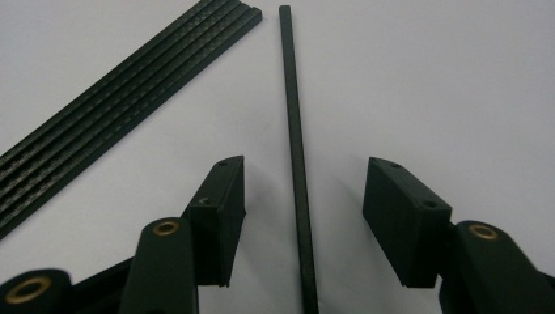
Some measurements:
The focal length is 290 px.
the point at (228, 123) depth from viewpoint = 128 millimeters
the point at (207, 212) depth = 65 millimeters
point-to-point distance the point at (151, 198)–the point at (33, 79) = 92 millimeters
shallower of the thin black rod near (296, 151) and the point at (386, 169) = the point at (386, 169)
camera range to the point at (151, 198) = 114 millimeters
the point at (196, 72) z-depth = 139 millimeters
